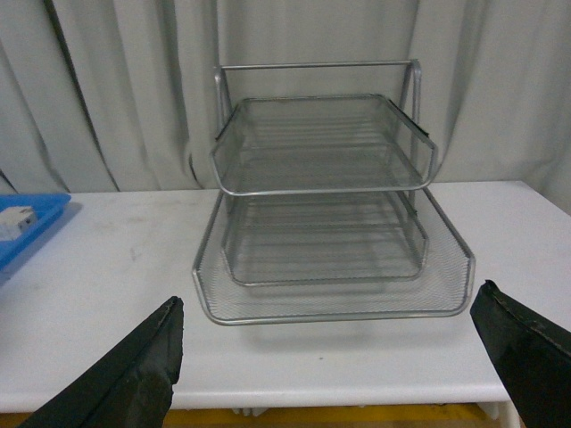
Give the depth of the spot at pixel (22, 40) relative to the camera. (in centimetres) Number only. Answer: 57.4
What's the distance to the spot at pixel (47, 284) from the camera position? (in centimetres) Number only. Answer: 50.8
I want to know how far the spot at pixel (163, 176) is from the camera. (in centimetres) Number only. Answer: 72.8
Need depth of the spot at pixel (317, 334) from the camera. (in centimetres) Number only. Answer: 41.6
